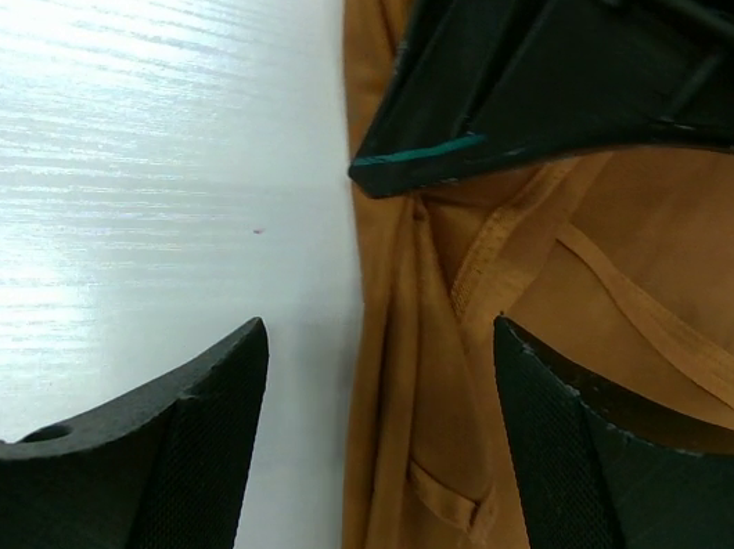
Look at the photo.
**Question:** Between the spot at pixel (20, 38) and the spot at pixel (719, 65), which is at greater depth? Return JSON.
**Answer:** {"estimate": "spot at pixel (20, 38)"}

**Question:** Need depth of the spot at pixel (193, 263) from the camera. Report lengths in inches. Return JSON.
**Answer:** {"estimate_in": 6.1}

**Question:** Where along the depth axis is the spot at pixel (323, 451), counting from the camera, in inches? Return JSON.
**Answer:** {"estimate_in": 7.0}

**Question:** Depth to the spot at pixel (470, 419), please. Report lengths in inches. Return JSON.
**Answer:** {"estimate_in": 6.9}

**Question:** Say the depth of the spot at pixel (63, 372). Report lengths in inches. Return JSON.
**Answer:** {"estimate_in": 5.9}

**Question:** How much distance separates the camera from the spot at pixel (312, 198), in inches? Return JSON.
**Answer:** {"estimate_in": 6.5}

